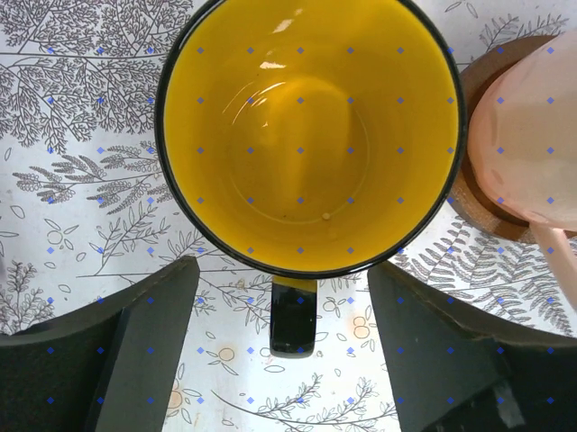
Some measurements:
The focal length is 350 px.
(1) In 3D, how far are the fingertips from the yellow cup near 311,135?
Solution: 6.4 cm
